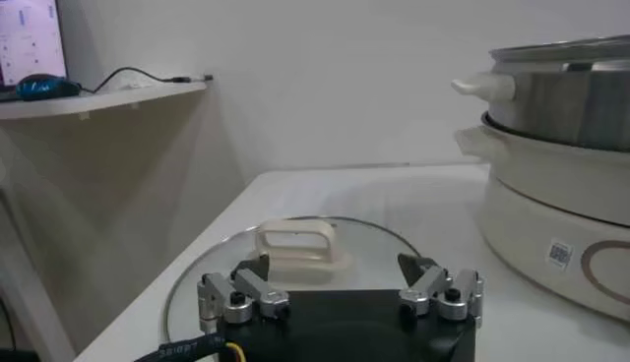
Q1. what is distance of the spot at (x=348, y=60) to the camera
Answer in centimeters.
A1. 63.2 centimeters.

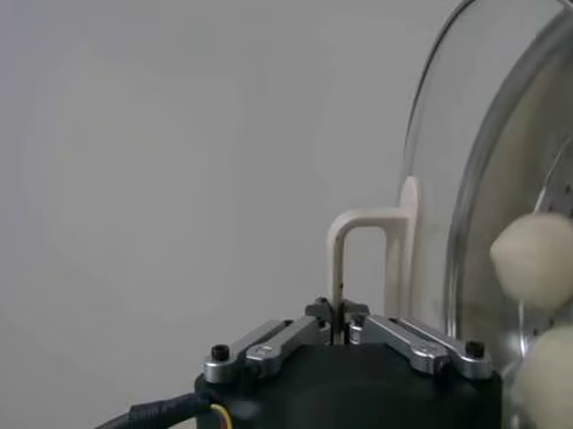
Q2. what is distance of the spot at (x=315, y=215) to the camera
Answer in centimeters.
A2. 53.1 centimeters.

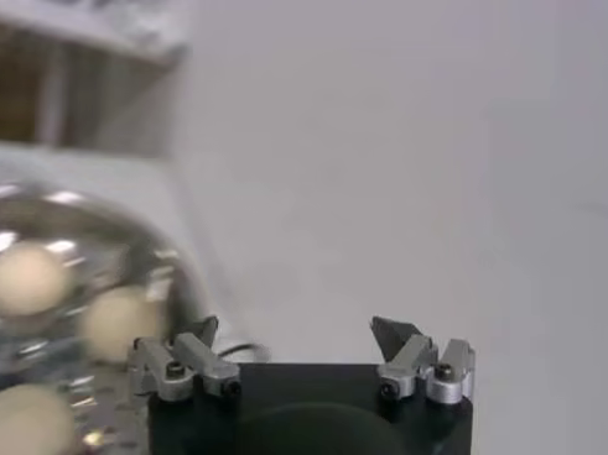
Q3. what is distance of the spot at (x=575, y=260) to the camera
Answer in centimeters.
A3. 27.6 centimeters.

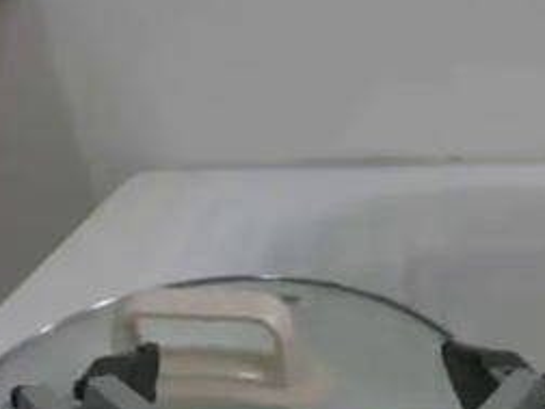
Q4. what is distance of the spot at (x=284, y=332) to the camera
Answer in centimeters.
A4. 31.8 centimeters.

